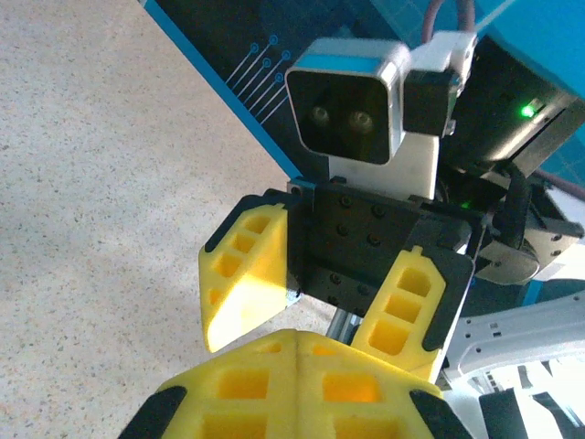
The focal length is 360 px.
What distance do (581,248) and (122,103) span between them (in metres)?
0.534

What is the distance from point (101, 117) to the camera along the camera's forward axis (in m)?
0.454

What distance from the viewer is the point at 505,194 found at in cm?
21.9

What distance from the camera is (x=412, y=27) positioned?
576mm

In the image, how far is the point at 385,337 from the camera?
117 millimetres

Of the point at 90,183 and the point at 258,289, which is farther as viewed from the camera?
the point at 90,183

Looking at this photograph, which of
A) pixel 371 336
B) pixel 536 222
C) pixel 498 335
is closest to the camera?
pixel 371 336

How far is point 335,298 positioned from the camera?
0.191 metres

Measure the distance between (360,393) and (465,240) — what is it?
90mm

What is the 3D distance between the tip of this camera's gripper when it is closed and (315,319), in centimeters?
45.4

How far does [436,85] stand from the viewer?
118mm

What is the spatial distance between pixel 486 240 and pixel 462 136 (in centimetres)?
7.0

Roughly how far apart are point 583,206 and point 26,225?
469 millimetres

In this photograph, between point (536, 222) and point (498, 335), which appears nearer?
point (536, 222)

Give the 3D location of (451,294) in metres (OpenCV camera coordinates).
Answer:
(0.054, 0.026, 0.120)

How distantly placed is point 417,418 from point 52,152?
0.442m

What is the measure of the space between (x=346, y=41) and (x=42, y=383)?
12.71 inches

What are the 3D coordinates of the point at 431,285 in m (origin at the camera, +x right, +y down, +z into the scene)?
(0.048, 0.023, 0.123)

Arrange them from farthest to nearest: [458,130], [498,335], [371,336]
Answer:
[498,335] → [458,130] → [371,336]

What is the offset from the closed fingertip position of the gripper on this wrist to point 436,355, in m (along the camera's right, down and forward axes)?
(0.043, 0.007, 0.014)

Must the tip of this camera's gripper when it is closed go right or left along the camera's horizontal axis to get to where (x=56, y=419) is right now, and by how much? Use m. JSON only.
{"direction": "left", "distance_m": 0.182}

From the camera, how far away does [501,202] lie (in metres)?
0.225

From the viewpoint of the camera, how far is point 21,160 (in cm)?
35.4

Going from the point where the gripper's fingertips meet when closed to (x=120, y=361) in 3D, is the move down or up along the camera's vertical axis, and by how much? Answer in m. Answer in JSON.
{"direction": "down", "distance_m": 0.095}

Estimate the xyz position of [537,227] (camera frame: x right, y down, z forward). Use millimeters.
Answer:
(162, 5, 232)

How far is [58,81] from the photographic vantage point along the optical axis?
1.434ft

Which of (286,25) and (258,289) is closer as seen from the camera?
(258,289)
